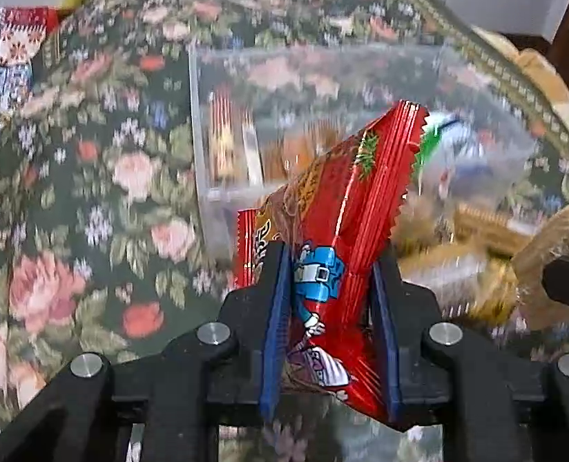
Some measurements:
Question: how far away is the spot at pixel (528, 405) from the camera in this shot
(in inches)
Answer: 2.5

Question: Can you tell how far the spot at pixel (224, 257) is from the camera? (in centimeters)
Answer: 29.8

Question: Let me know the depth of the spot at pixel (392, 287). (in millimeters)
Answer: 92

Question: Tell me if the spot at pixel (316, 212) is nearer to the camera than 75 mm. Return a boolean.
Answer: false

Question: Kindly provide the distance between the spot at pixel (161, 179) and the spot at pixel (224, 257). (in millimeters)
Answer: 94

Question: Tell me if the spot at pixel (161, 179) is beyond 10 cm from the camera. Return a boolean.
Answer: true

